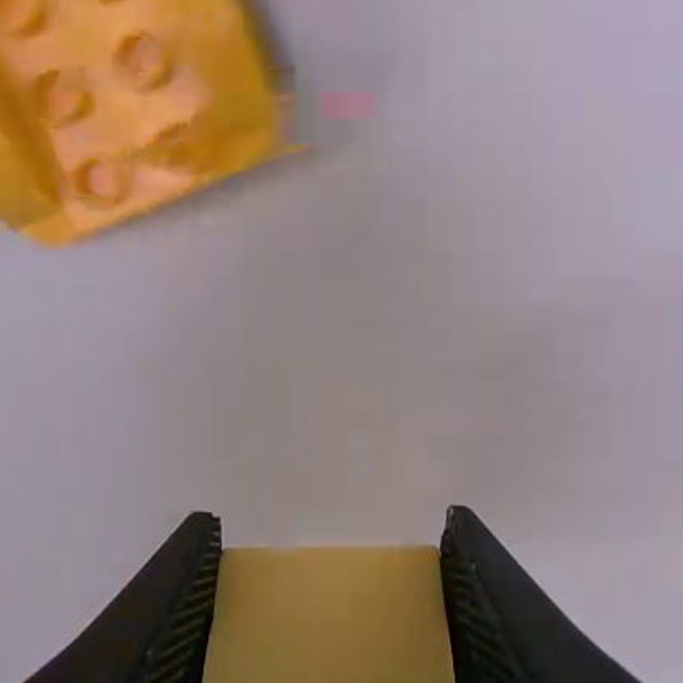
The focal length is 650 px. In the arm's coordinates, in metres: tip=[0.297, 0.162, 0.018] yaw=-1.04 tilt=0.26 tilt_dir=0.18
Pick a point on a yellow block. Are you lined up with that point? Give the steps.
Yellow block: pixel (327, 621)
Spot straight below the gripper: (328, 545)
Offset right in the image: about -0.002 m
Offset up in the image: about -0.003 m
Image right, in the arm's axes = (cos(yaw), sin(yaw)) = (cos(-1.04), sin(-1.04)) = (0.506, -0.862)
Image up, in the arm's axes = (-sin(yaw), cos(yaw)) = (0.862, 0.506)
Move = offset right * image right + offset up * image up = -0.002 * (0.506, -0.862) + (-0.003) * (0.862, 0.506) = (-0.004, 0.000) m
New position = tip + move = (0.297, 0.162) + (-0.004, 0.000) = (0.293, 0.162) m
Length of the move = sqrt((-0.004)^2 + 0.000^2) = 0.004 m
Lined up (within 0.02 m)? 0.004 < 0.02, so yes
